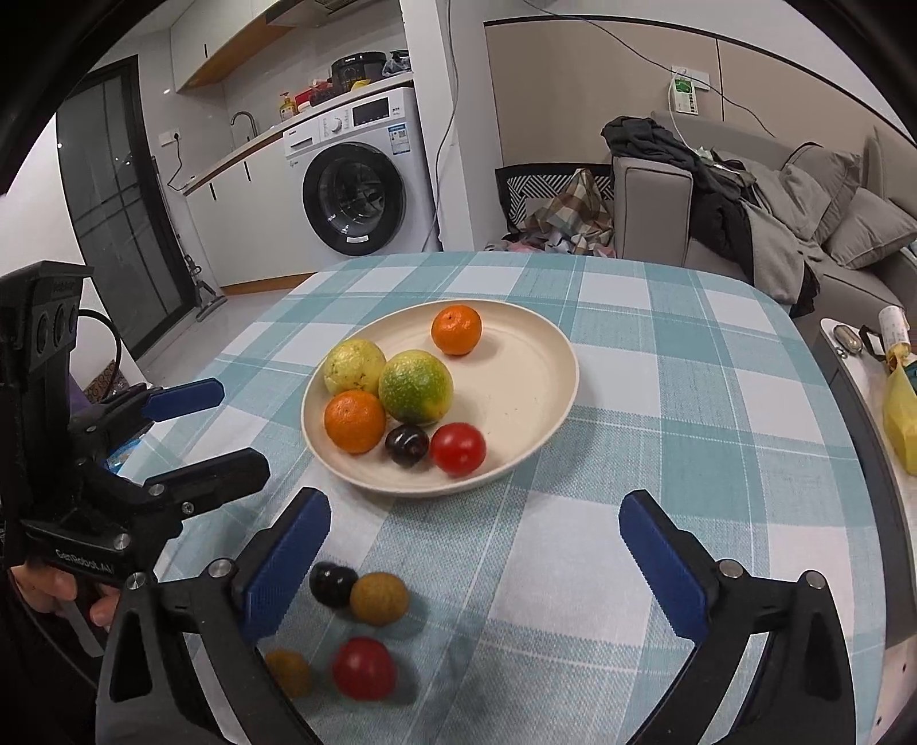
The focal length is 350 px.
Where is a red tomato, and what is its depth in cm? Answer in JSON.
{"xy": [457, 446], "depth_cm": 18.6}
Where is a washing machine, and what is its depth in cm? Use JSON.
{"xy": [358, 159], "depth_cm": 98.3}
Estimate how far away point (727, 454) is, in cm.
18.5
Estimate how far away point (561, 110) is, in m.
1.109
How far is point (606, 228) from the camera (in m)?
1.310
